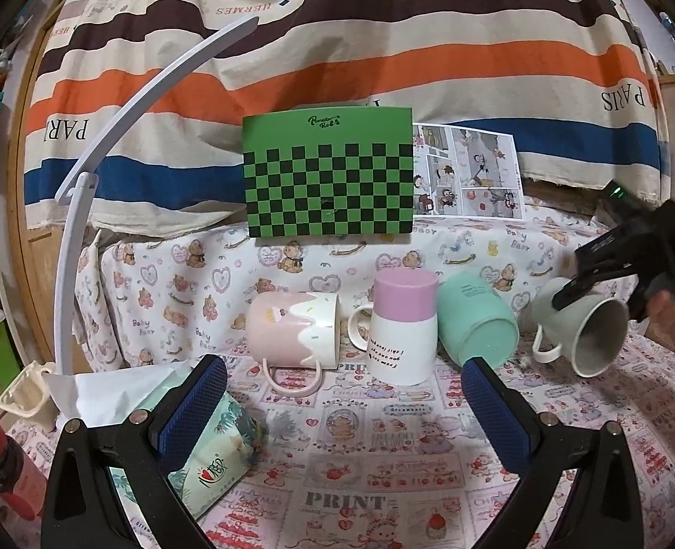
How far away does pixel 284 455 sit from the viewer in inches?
7.15

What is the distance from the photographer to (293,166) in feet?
0.855

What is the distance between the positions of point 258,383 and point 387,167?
0.850 feet

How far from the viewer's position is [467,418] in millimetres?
206

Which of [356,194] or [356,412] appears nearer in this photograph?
[356,412]

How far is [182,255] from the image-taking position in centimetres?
32.2

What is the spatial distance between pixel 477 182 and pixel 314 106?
0.887 feet

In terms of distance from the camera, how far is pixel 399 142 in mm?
248

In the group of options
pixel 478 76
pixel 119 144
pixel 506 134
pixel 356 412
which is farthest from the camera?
pixel 506 134

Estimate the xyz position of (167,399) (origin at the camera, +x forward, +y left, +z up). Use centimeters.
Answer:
(7.2, 5.6, -4.1)

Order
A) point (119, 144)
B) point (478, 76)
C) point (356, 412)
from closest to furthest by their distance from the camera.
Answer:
point (356, 412) < point (119, 144) < point (478, 76)

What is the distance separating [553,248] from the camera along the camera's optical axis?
0.287 m

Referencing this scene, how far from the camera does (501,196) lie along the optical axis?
1.242 ft

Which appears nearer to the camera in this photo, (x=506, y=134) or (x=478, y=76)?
(x=478, y=76)

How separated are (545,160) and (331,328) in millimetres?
434

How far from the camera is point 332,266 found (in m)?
0.308

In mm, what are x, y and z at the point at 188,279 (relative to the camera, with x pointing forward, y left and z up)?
(332, 198, -7)

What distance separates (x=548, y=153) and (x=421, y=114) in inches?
8.95

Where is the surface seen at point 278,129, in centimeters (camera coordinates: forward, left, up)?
(24.7, 5.9, 14.5)

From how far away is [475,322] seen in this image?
9.40 inches

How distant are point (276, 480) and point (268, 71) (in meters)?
0.429

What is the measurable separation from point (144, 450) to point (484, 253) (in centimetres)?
34.4

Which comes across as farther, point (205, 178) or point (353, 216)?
point (205, 178)
